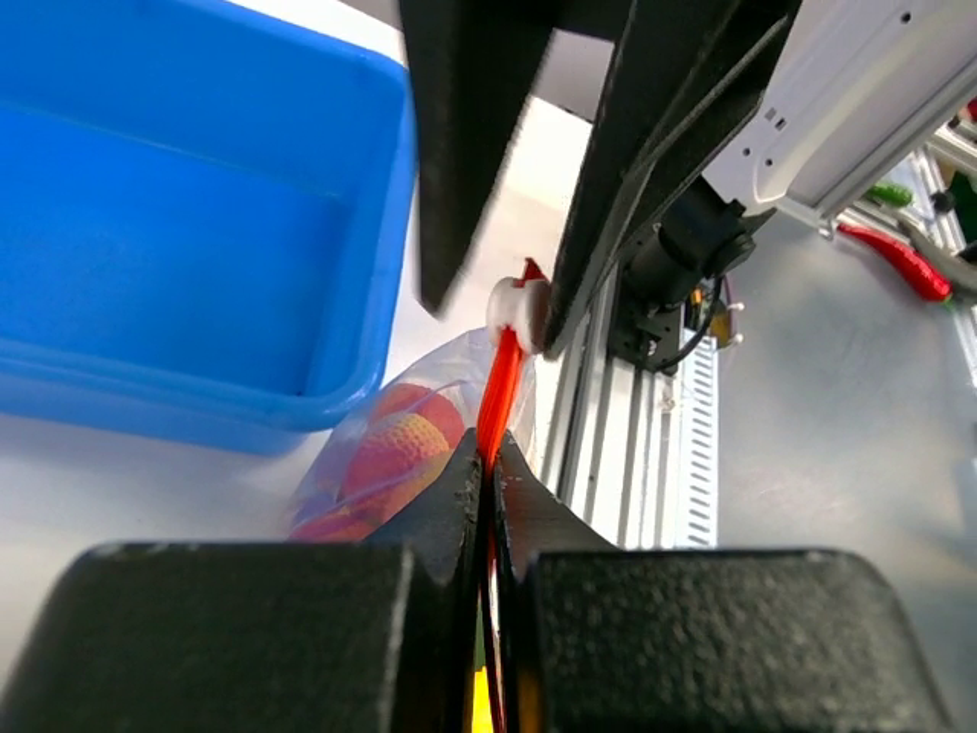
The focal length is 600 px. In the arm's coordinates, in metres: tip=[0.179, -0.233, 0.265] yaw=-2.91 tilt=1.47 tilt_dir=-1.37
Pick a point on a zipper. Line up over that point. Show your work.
Zipper: pixel (499, 382)
Spot straight below the gripper: (486, 442)
Offset right in the picture ≈ -0.006 m, ignoring height (the point only appears right of the landing spot because of the viewpoint)
Offset up in the picture ≈ 0.000 m
Picture right, in the arm's axes = (cos(yaw), sin(yaw)) = (cos(-2.91), sin(-2.91)) = (-0.973, -0.230)
Picture up, in the arm's axes = (-sin(yaw), cos(yaw)) = (0.230, -0.973)
Move = offset right · picture right + offset up · picture up = -0.006 · (-0.973, -0.230) + 0.000 · (0.230, -0.973) = (0.006, 0.001) m
New position = tip + move = (0.179, -0.233) + (0.006, 0.001) = (0.185, -0.232) m
Length of the move = √(0.006² + 0.001²) = 0.006 m
Lined up before the move (within 0.02 m)? 0.006 < 0.02, so yes
